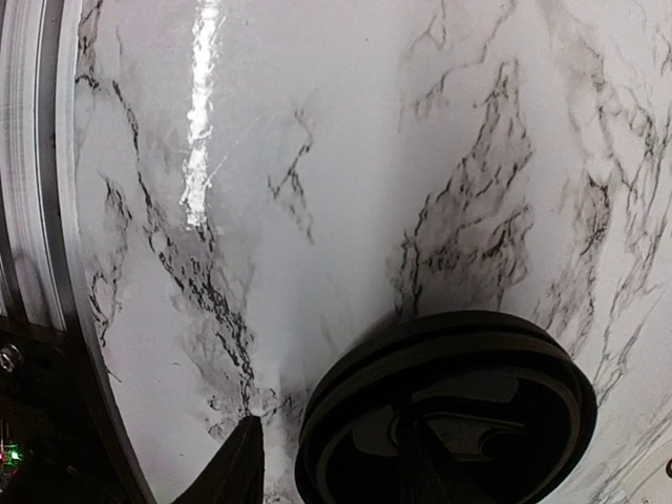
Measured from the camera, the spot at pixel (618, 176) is 0.090 m away.
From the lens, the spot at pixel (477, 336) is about 0.075 m away.
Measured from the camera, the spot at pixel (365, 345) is 0.091 m away.
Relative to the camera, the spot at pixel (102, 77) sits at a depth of 0.078 m.
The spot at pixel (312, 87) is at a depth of 0.082 m.
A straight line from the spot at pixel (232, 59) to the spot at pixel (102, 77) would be 0.038 m long.
